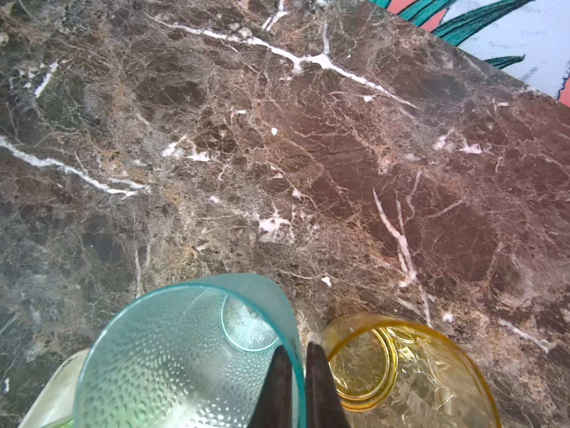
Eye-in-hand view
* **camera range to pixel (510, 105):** 22 cm
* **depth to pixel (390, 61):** 24 cm
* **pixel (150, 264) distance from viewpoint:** 21 cm
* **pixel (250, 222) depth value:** 21 cm
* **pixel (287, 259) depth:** 20 cm
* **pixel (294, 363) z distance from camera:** 8 cm
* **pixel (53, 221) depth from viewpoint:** 22 cm
